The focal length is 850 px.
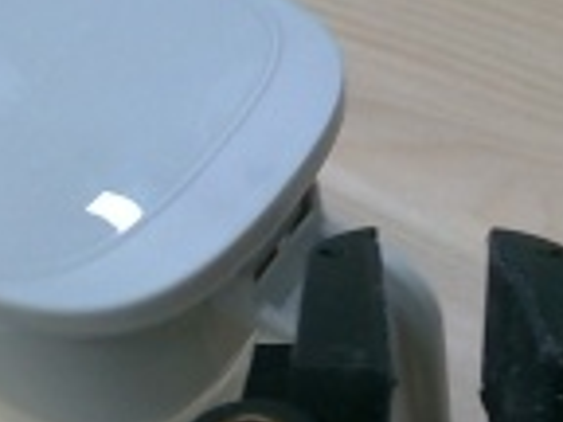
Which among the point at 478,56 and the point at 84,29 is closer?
the point at 84,29

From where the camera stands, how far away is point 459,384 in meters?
0.224

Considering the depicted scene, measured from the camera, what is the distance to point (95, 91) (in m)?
0.144

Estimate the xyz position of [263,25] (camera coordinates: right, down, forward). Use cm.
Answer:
(-0.3, -3.2, 15.0)

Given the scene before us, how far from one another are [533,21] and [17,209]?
9.15 inches

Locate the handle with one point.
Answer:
[420,365]

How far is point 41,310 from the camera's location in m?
0.120

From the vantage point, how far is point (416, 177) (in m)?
0.269

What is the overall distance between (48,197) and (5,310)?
1.9 centimetres

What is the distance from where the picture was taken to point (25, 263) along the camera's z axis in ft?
0.406

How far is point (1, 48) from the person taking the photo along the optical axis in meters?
0.152

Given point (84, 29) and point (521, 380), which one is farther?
point (84, 29)

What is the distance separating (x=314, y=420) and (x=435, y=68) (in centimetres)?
24.0

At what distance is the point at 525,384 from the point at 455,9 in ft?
0.840

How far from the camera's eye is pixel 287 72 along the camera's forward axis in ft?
0.471

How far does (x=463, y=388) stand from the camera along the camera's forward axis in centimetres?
22.2

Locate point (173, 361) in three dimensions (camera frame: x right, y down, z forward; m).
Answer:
(-0.017, 0.025, 0.142)
